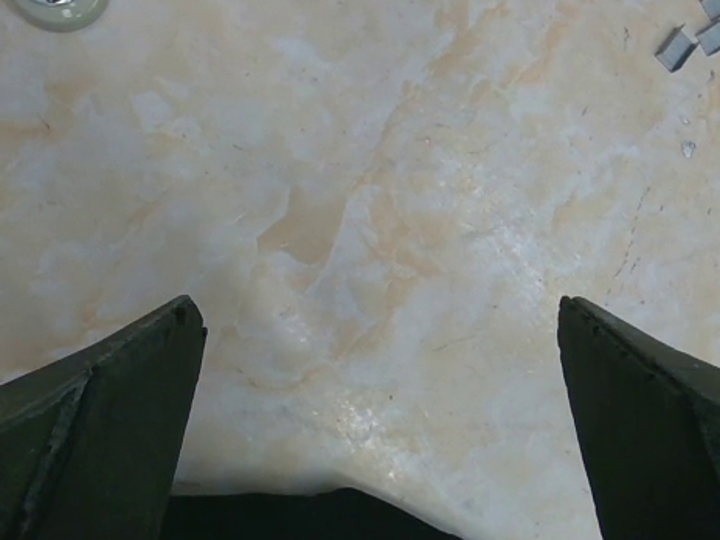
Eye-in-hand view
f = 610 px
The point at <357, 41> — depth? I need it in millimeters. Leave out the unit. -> 266
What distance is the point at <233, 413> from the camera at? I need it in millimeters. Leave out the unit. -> 253
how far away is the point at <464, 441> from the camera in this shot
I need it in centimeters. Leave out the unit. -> 27.4
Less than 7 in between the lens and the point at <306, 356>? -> No.
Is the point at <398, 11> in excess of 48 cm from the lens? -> No.
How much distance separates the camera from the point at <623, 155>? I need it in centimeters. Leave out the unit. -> 29.3
